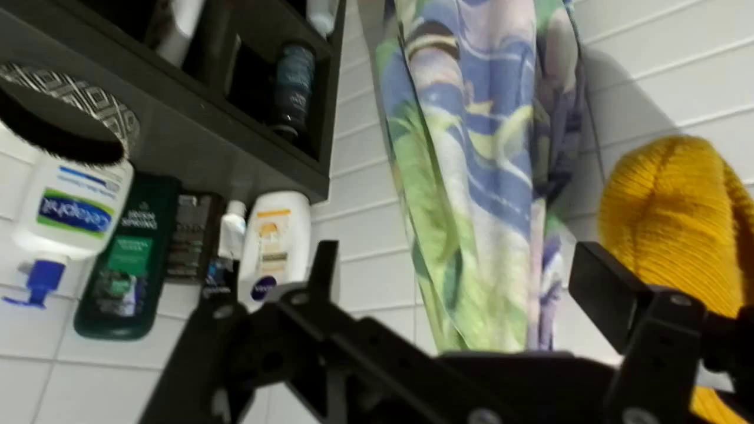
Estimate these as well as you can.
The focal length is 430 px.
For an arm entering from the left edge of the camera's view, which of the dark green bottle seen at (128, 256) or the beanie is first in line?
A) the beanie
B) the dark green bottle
B
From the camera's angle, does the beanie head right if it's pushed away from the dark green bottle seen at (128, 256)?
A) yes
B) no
A
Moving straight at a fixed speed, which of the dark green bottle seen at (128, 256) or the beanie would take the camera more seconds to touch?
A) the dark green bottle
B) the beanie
A
